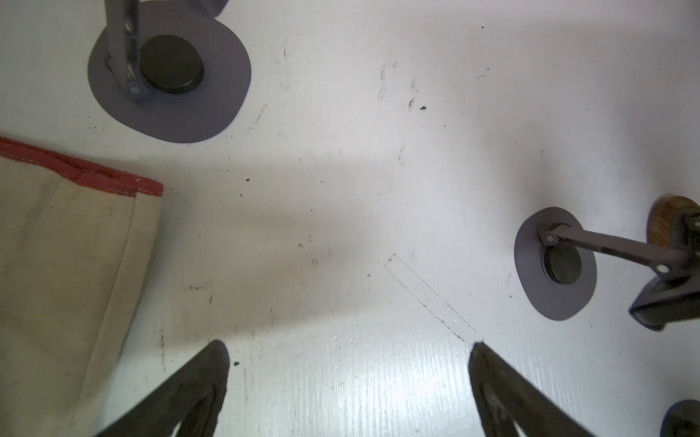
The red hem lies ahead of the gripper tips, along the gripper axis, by 5.9 centimeters.
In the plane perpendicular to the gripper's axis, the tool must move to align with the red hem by 12.8 centimeters to the left and 5.1 centimeters up.
